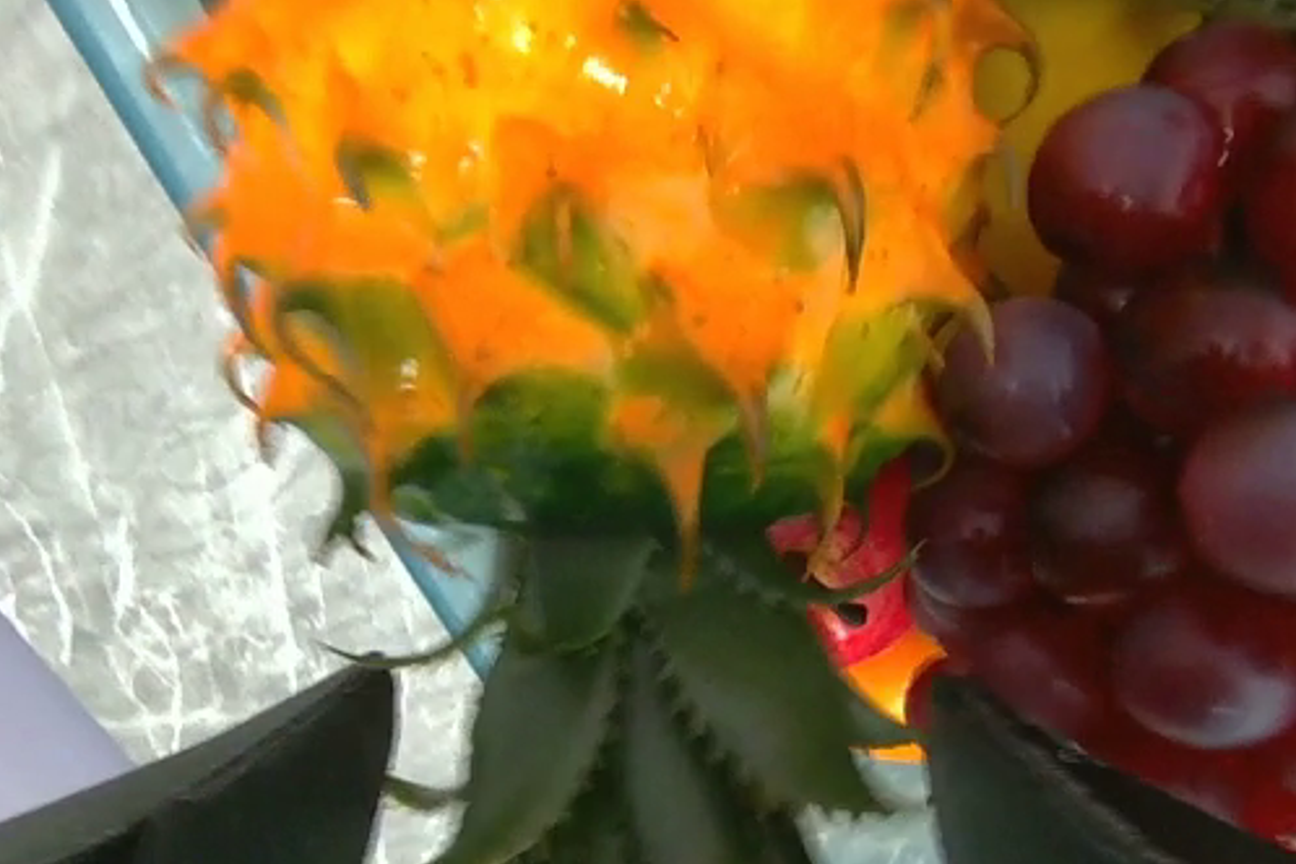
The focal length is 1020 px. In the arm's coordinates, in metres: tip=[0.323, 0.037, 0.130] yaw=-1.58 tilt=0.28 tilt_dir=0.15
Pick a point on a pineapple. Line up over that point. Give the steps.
Pineapple: at (584, 225)
Going straight down, the gripper lands at: (658, 689)
Error right in the image ≈ -0.004 m
Error up in the image ≈ 0.072 m
Image right, in the arm's axes = (cos(yaw), sin(yaw)) = (cos(-1.58), sin(-1.58)) = (-0.009, -1.000)
Image up, in the arm's axes = (-sin(yaw), cos(yaw)) = (1.000, -0.009)
Move = error right × image right + error up × image up = -0.004 × (-0.009, -1.000) + 0.072 × (1.000, -0.009) = (0.072, 0.003) m
Goal = tip + move = (0.323, 0.037) + (0.072, 0.003) = (0.395, 0.040) m
Distance to move = √(0.072² + 0.003²) = 0.072 m
Lined up before moving (within 0.02 m)? 0.072 ≥ 0.02, so no
